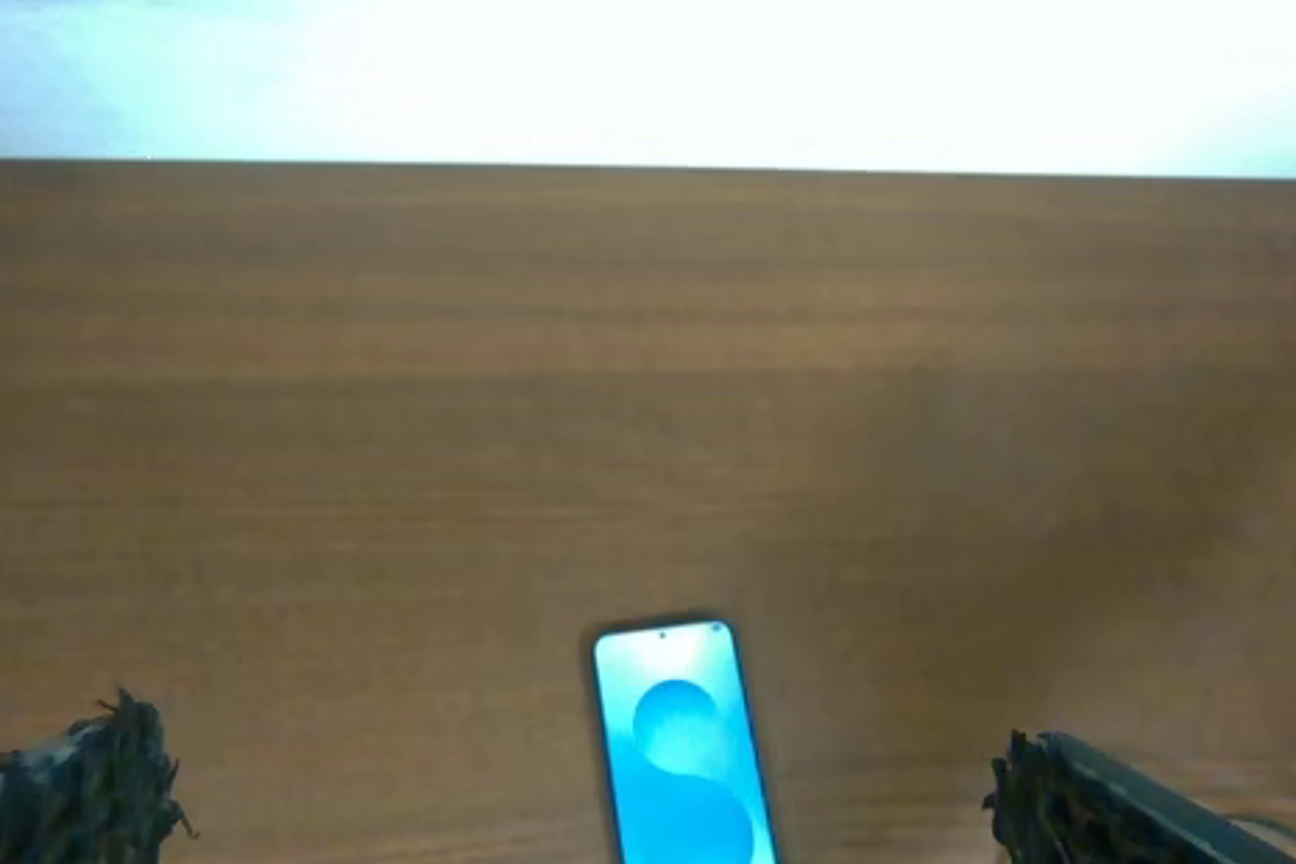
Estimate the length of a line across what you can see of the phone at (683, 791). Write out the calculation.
True span: about 7.4 cm
Opposite edges: (615, 803), (761, 779)
Apparent span = sqrt((761 - 615)^2 + (803 - 779)^2) = 148 px
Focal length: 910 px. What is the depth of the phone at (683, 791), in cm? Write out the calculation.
Distance from the camera = focal length * true span / apparent span = 910 * 7.4 / 148 = 45.5 cm
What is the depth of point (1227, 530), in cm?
54.0
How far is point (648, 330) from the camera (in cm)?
54.8
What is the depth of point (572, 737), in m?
0.45
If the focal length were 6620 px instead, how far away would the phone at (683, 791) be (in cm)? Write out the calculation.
Distance from the camera = focal length * true span / apparent span = 6620 * 7.4 / 148 = 331.0 cm
